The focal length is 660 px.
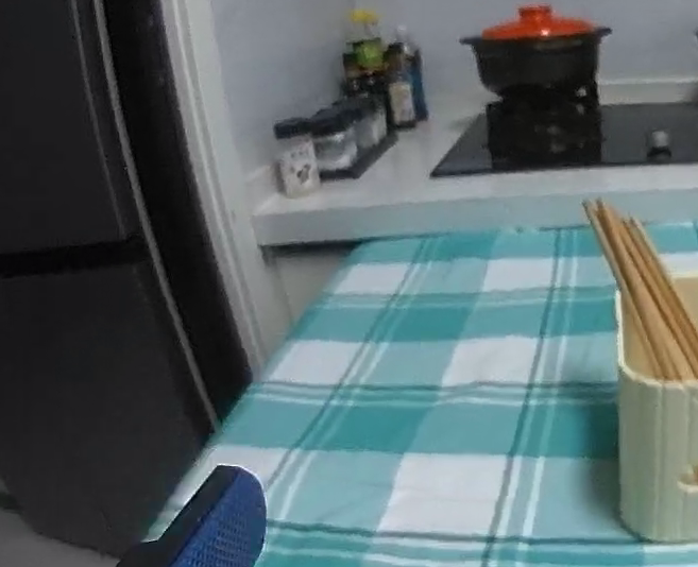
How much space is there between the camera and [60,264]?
1058mm

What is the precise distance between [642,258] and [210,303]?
0.681 metres

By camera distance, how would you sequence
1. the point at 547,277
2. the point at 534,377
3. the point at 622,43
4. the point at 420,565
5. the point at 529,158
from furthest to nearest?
the point at 622,43
the point at 529,158
the point at 547,277
the point at 534,377
the point at 420,565

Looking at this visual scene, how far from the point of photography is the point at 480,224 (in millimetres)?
826

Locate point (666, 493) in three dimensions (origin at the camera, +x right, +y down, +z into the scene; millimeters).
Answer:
(171, 119, 320)

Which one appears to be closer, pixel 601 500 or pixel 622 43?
pixel 601 500

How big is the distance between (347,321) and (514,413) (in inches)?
9.93

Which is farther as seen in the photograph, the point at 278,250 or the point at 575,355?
the point at 278,250

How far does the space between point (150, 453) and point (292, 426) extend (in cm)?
73.0

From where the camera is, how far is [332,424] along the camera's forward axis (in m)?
0.539

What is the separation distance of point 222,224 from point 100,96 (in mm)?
268

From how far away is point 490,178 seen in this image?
34.42 inches

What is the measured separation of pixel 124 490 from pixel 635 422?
1.192 metres

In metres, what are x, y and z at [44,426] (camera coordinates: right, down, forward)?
(-0.672, 0.291, 1.282)

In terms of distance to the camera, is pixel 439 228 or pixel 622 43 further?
pixel 622 43

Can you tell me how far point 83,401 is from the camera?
1179 millimetres

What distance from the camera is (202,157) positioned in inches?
33.55

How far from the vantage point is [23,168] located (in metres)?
1.000

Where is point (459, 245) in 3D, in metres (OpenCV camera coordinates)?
(0.136, -0.047, 0.803)

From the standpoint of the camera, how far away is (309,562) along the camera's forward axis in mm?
405

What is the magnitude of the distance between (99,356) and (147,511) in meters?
0.378

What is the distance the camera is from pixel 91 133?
911 mm

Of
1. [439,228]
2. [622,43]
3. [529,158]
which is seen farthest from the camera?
[622,43]
